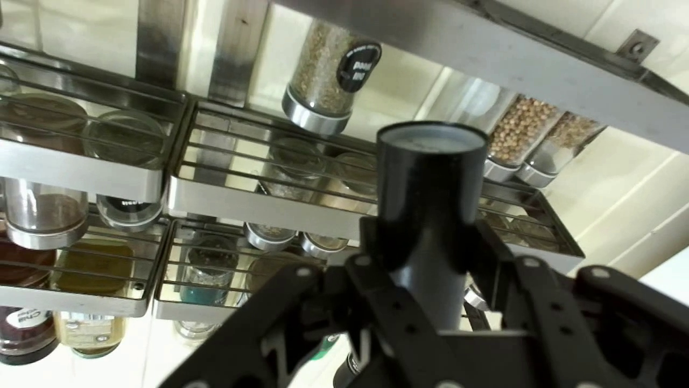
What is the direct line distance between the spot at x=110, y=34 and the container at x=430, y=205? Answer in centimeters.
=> My estimate is 22.4cm.
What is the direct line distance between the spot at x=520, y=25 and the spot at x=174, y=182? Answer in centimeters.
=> My estimate is 23.2cm.
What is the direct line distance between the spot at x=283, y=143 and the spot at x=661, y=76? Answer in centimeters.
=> My estimate is 29.2cm.
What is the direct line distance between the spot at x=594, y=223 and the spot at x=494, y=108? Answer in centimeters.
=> My estimate is 26.3cm.
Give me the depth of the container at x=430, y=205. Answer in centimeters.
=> Its depth is about 13.0cm.
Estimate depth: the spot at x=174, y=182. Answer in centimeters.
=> Looks like 21.1cm.
